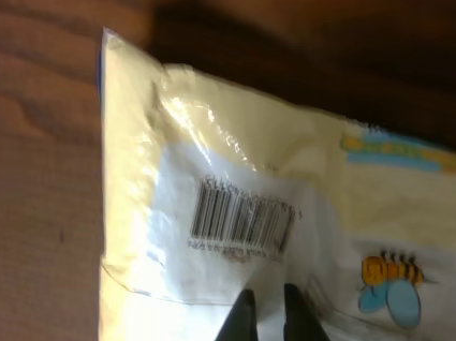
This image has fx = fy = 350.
**Question:** Sorting detections by x ascending, would the packet at (438, 247) come before or after an object sitting exactly at the image centre?
(A) before
(B) after
**Answer:** B

**Question:** To slip past the packet at (438, 247) without contact, should the gripper travel along the left or right part of the frame?
(A) right
(B) left
**Answer:** B

